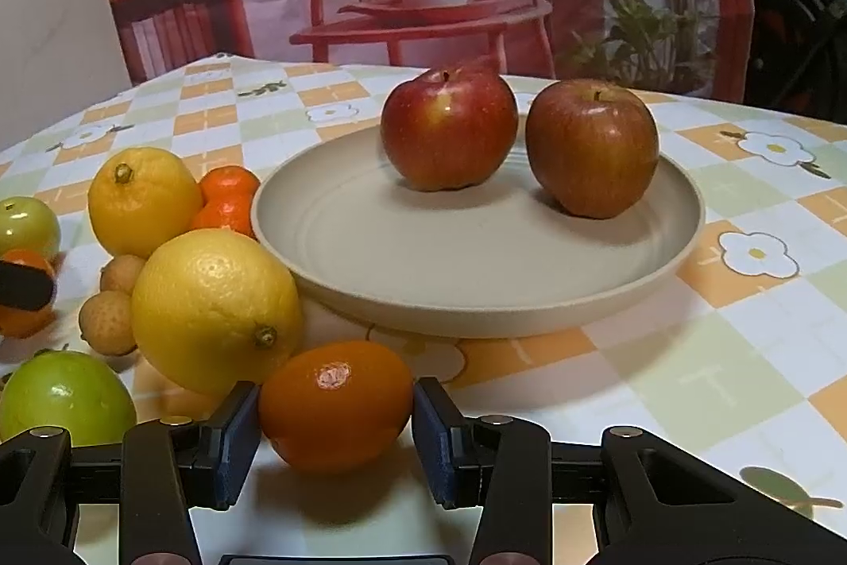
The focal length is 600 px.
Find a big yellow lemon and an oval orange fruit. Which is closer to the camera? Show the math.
Big yellow lemon: pixel (215, 310), depth ≈ 17.7 cm
Oval orange fruit: pixel (334, 408), depth ≈ 13.0 cm
Compare the depths: 13.0 < 17.7
Closer: oval orange fruit
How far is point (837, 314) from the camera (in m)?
0.179
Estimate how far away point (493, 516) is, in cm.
6.8
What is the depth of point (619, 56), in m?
1.027
